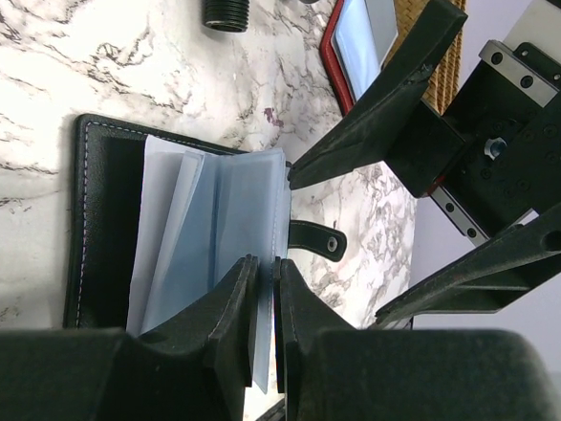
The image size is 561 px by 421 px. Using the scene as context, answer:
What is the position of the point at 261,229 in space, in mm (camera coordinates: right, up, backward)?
(-8, -8, -152)

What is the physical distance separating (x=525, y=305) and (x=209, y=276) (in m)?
0.71

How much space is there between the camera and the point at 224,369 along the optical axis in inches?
2.85

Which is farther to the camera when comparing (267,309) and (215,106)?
(215,106)

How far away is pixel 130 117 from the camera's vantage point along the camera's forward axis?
5.88 inches

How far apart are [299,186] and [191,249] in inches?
3.35

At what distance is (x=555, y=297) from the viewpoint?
25.66 inches

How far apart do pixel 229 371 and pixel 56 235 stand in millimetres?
85

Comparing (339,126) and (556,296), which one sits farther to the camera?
(556,296)

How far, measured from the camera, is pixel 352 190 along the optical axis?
0.39m

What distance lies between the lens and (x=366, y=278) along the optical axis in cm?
47.5

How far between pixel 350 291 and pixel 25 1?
379mm

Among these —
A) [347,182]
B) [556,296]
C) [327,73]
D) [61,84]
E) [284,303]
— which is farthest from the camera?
[556,296]

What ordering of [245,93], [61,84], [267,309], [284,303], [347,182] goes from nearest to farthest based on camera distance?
[284,303] < [61,84] < [267,309] < [245,93] < [347,182]

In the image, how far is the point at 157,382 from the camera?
45 mm

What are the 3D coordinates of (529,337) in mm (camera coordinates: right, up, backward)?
(456, -231, -668)

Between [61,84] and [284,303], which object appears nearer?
[284,303]

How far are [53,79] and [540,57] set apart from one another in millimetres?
208

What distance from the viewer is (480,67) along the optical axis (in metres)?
0.20

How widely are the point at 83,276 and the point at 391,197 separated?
0.48 m

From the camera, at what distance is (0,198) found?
11.2cm

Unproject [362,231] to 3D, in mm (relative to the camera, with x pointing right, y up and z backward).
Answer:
(97, -24, -442)

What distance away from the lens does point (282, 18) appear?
0.794 feet
